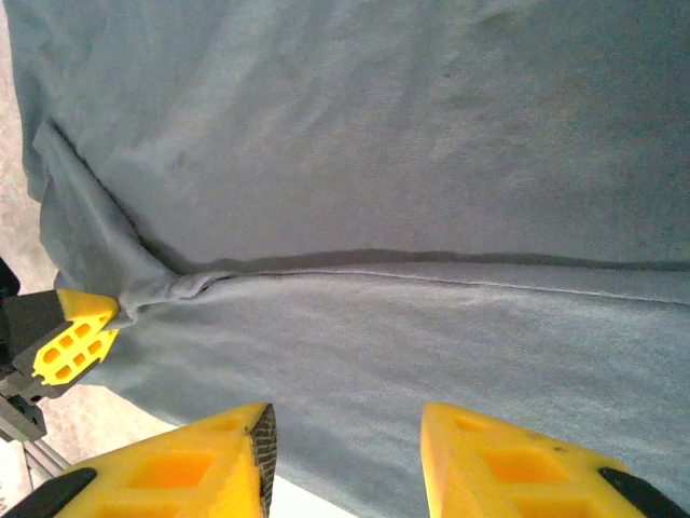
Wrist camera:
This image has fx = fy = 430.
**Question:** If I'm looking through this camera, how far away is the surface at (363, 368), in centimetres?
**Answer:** About 20.5cm from the camera.

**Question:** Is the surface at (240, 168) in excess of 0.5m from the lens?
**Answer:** no

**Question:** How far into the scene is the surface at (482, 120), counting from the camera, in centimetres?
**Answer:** Looks like 15.1cm.

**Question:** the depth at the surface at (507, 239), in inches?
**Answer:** Somewhere near 6.0in.

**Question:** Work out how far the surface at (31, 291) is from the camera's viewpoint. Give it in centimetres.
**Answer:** 49.2cm.

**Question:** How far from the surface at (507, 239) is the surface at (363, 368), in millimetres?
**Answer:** About 93mm apart.

